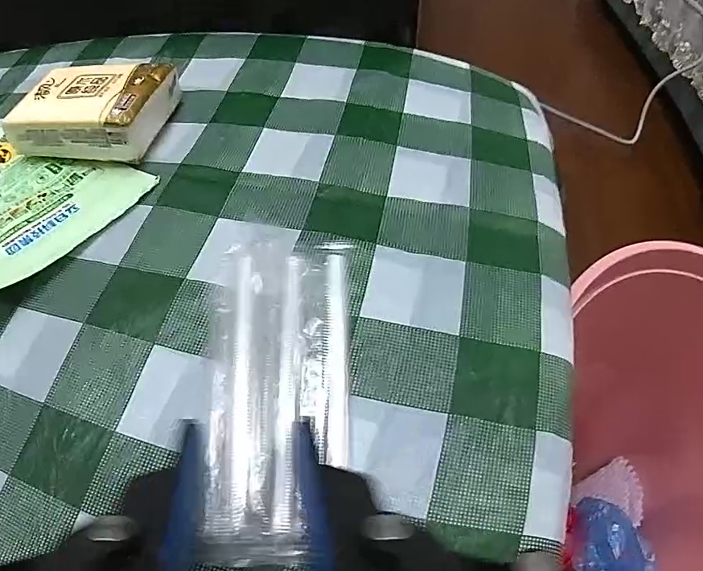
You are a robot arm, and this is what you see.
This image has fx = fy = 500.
The range from the camera to the surface at column 462, row 87 is 0.239 metres.
The range from the camera to the surface at column 310, row 102 is 0.223 metres.
distance from the surface at column 494, row 252 to the surface at column 339, row 22 is roughly 0.167 metres
The surface at column 339, row 22 is at a depth of 0.254 metres.
From the viewpoint of this photo, the surface at column 349, row 158 is 0.201 metres away.
The range from the camera to the surface at column 158, row 447 is 0.126 metres.
